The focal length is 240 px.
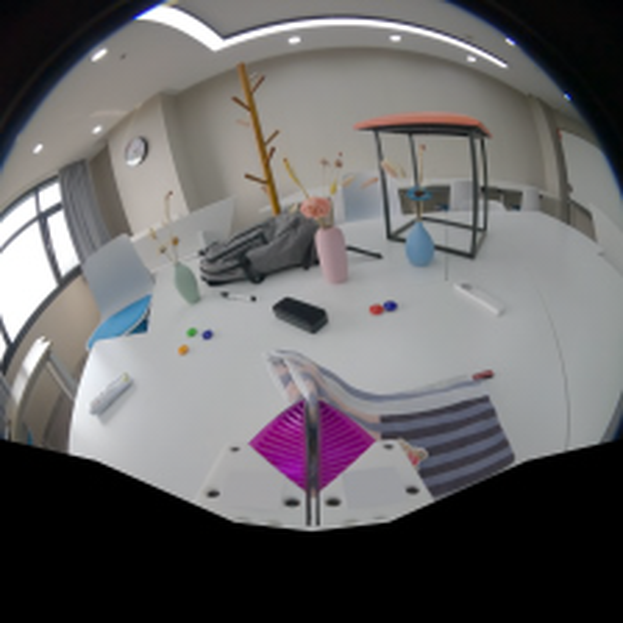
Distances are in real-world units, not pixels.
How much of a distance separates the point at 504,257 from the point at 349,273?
0.558m

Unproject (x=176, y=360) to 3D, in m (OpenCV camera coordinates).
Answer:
(-0.328, 0.120, 0.517)

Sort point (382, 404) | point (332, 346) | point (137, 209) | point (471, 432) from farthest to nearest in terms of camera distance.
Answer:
point (137, 209) → point (332, 346) → point (382, 404) → point (471, 432)

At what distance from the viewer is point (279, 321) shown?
569mm

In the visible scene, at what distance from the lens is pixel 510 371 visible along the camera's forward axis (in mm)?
300

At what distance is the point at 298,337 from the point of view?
50.4 centimetres

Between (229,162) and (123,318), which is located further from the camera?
(229,162)

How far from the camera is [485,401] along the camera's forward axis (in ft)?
0.866

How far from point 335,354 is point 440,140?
3.056 meters

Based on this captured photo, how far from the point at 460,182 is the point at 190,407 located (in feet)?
8.520

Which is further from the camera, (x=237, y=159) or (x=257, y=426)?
(x=237, y=159)

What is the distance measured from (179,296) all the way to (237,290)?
0.288m

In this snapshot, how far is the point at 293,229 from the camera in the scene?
74.9cm

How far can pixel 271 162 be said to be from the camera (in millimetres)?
2337

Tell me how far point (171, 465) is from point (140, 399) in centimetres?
21.4

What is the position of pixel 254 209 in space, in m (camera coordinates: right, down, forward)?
(-0.679, -1.190, 2.658)

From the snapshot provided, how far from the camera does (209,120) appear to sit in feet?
6.388

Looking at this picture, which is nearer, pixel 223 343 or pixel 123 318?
pixel 223 343

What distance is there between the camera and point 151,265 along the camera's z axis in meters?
1.571

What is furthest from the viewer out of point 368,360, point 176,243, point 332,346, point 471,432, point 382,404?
point 176,243

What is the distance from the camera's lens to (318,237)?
599 mm

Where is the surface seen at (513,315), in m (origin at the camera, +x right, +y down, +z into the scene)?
(0.449, 0.011, 0.401)

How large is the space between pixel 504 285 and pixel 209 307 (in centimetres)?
85.9
